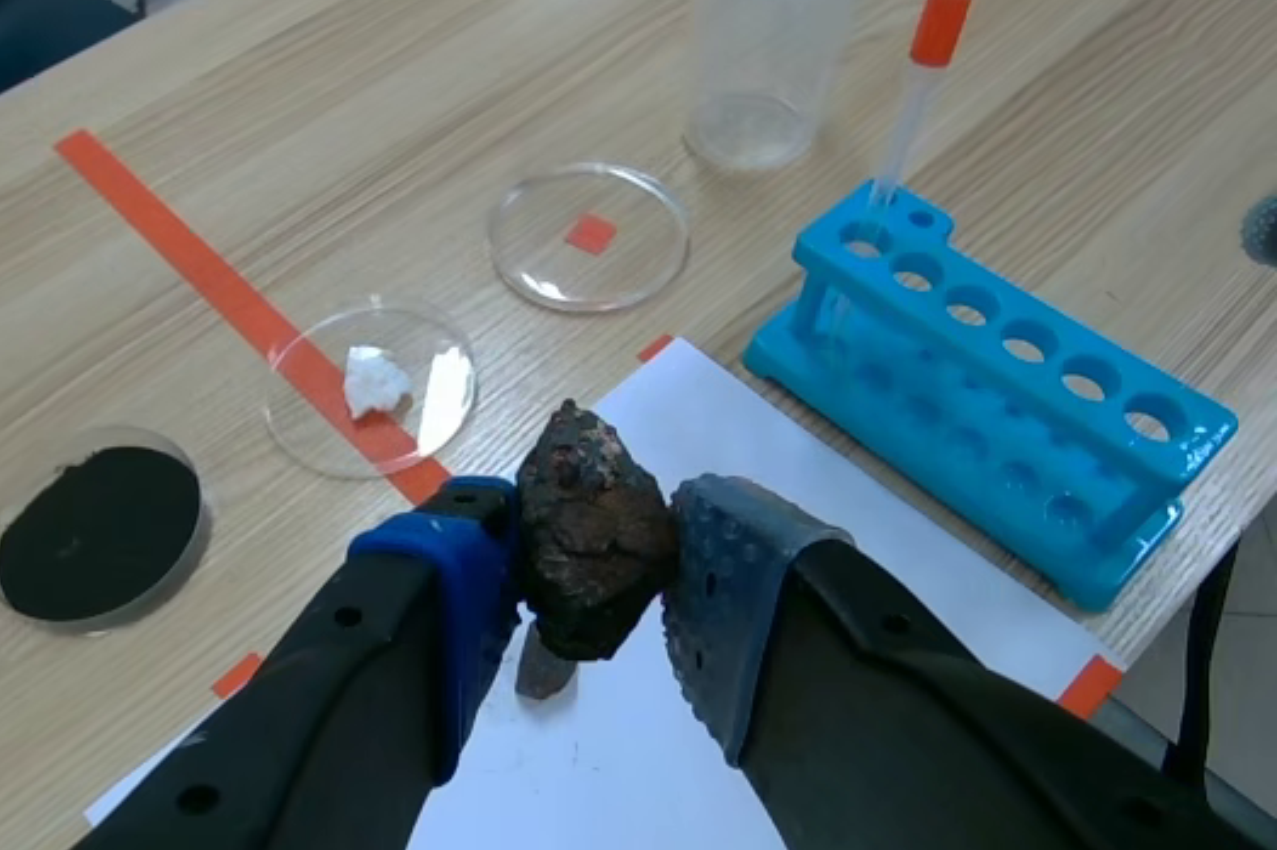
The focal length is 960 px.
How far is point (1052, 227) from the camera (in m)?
0.43
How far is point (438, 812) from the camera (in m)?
0.31
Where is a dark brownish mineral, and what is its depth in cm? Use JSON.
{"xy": [600, 535], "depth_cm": 13.8}
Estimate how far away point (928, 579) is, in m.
0.34
